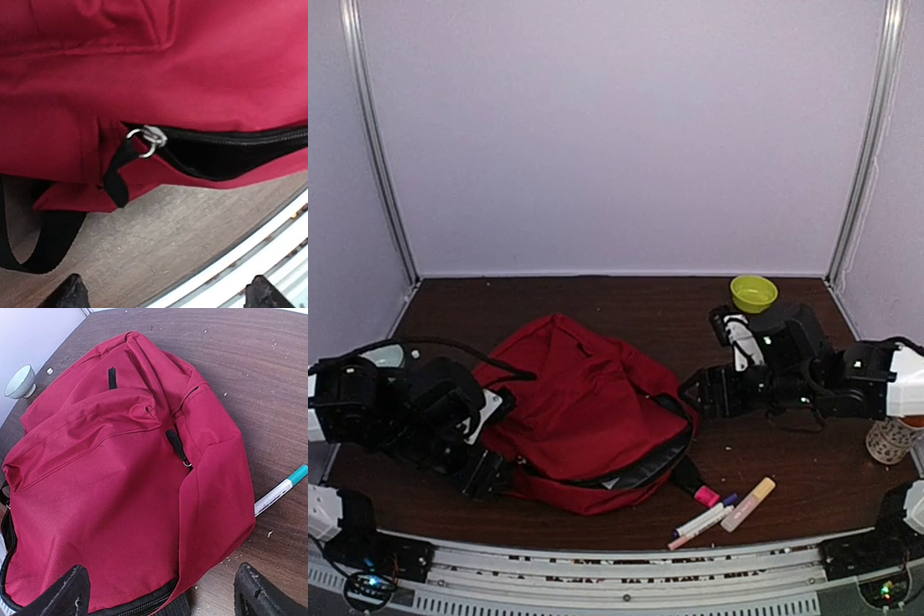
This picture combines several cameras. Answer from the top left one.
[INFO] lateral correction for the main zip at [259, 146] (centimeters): 4.2 right
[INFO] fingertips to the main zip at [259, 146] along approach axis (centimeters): 5.1
